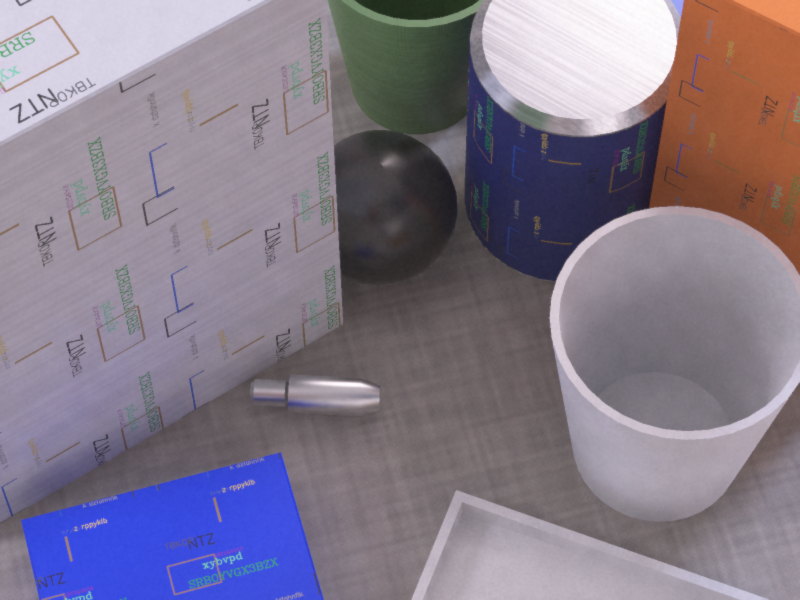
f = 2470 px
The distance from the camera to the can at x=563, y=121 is eighty-two centimetres.
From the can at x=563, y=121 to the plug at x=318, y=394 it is fourteen centimetres.
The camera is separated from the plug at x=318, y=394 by eighty-eight centimetres.
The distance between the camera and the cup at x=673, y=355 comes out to eighty-nine centimetres.
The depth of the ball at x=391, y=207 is eighty-seven centimetres.
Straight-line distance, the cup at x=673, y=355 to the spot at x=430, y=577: twelve centimetres.
